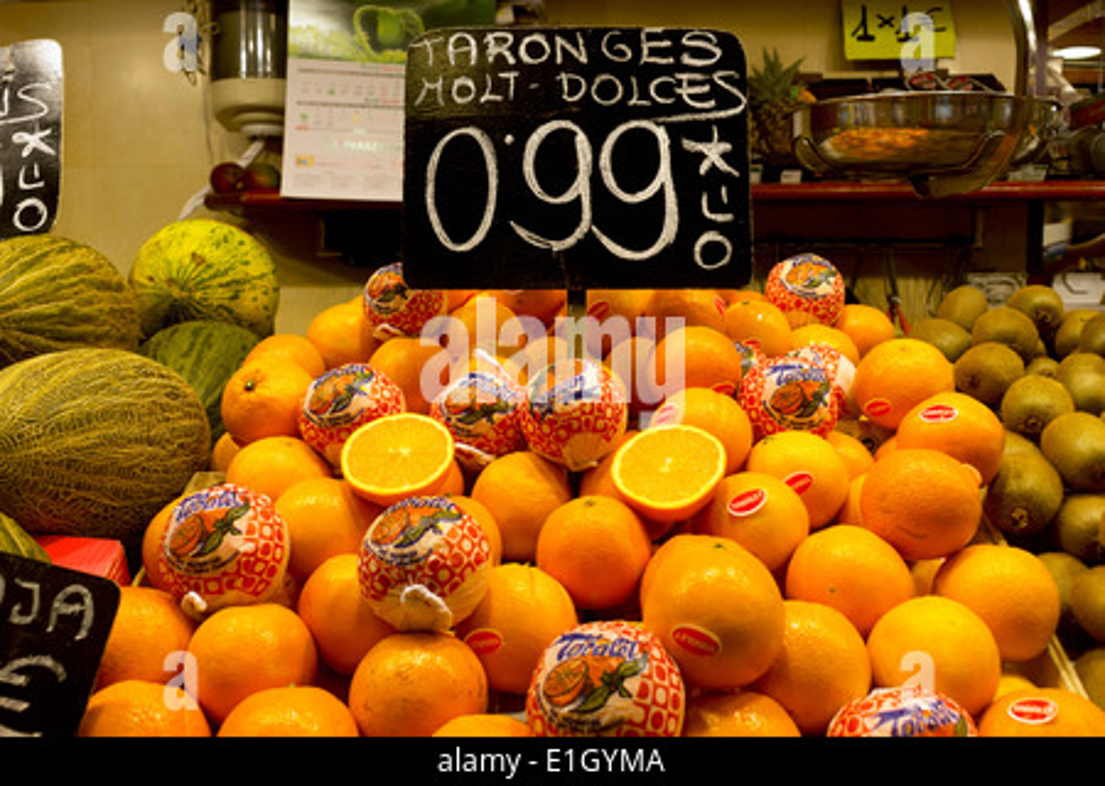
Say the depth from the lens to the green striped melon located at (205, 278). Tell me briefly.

Close to 125.1 centimetres.

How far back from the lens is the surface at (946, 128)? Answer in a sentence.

It's 84.1 centimetres away.

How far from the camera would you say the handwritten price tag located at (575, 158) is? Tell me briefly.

88.3 centimetres or so.

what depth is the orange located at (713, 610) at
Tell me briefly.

Estimated at 70.1 centimetres.

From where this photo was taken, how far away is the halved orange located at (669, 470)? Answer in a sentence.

The camera is 82.0 centimetres from the halved orange located at (669, 470).

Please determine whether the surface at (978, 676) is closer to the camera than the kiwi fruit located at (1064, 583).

Yes.

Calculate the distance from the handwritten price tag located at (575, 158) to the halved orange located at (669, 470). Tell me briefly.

Estimated: 21.0 centimetres.

